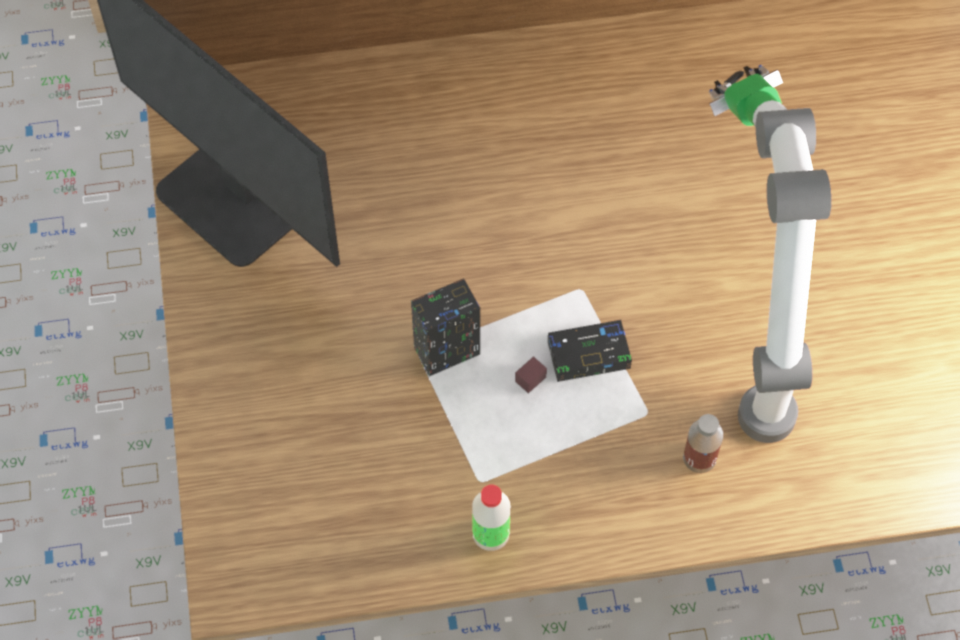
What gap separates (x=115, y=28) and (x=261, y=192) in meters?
0.337

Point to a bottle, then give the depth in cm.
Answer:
(703, 444), 269.2 cm

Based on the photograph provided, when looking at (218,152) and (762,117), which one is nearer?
(762,117)

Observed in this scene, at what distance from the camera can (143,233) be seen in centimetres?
383.7

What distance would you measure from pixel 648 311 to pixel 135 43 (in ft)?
2.939

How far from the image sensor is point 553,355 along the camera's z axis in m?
2.831

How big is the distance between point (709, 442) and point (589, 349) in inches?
10.15

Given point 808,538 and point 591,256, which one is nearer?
point 808,538

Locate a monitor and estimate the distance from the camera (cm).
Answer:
[234,139], 278.5 cm

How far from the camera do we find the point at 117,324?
12.255ft

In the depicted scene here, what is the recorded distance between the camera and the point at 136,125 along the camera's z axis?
13.011 ft

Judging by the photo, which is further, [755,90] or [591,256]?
[591,256]

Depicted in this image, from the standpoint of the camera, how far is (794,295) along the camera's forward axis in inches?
100.28

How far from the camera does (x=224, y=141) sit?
2.825 metres

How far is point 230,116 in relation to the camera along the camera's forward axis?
8.953 feet

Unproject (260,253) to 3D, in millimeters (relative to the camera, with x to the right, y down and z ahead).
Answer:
(-350, -106, 2944)

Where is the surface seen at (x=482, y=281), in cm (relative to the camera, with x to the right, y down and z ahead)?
(0.4, -6.1, 292.9)

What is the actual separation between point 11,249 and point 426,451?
1404 millimetres

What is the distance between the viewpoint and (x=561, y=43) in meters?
3.151
